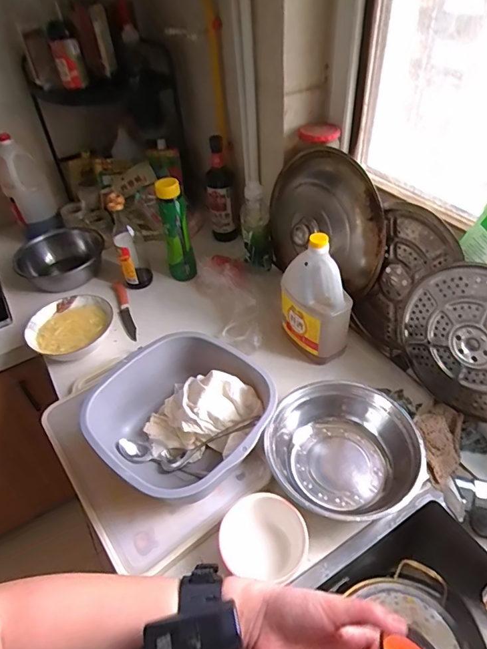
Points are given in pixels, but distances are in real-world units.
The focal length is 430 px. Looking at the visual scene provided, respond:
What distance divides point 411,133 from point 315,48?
253 mm

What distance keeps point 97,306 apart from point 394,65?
2.473ft

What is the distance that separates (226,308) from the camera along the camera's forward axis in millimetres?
942

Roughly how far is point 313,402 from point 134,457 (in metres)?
0.303

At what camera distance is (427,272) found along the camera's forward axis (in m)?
0.710

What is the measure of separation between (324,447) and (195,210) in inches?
32.80

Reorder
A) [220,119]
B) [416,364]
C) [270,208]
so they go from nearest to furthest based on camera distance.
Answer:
1. [416,364]
2. [270,208]
3. [220,119]

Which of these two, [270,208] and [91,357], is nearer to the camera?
[91,357]

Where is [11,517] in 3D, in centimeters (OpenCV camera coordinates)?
(-65.0, 54.3, 119.9)

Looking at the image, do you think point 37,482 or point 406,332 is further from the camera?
point 37,482

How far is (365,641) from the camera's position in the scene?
348mm

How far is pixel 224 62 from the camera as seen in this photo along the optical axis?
1.016 m

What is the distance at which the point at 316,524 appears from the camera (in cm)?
62.7

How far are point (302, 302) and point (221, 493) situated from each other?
0.354m

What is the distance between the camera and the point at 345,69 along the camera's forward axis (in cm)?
82.0

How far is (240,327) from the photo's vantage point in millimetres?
900

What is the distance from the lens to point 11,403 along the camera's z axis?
0.989 metres

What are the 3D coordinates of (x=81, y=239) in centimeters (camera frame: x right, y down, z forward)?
(-41.3, -21.7, 108.9)

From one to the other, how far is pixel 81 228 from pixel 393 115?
30.12 inches

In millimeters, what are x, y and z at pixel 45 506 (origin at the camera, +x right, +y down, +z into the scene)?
(-580, 532, 1250)

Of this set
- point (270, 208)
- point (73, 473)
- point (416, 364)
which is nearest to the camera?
point (73, 473)

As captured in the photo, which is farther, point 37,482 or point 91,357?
point 37,482

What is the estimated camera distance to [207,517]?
618mm
